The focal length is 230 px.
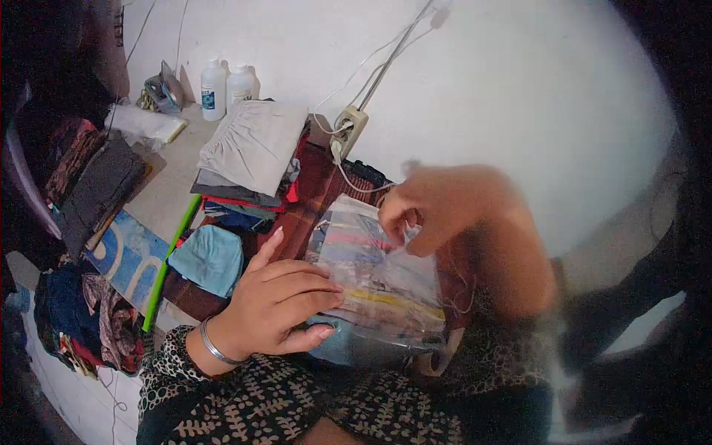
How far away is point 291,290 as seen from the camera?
189mm

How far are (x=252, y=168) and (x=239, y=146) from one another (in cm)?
5.5

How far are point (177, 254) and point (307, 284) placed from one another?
358 mm

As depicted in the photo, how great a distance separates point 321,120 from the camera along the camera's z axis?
0.62m

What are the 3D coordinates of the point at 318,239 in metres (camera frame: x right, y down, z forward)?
(-0.030, 0.009, 0.269)

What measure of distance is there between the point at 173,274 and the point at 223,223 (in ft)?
0.55

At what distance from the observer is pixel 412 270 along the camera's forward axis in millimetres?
278

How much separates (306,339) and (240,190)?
30.5cm

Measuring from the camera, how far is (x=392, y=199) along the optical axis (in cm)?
21.6

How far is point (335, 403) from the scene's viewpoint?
239mm

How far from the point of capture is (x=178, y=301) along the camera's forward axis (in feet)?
1.26

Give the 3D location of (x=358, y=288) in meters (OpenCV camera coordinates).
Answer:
(0.016, 0.059, 0.238)

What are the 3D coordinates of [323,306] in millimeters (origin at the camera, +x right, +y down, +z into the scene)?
(-17, 65, 193)

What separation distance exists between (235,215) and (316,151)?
0.35m

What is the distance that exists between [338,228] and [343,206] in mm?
39

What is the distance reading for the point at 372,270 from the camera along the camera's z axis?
258mm

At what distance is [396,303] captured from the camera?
0.24m

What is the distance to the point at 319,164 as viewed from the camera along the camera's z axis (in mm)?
672
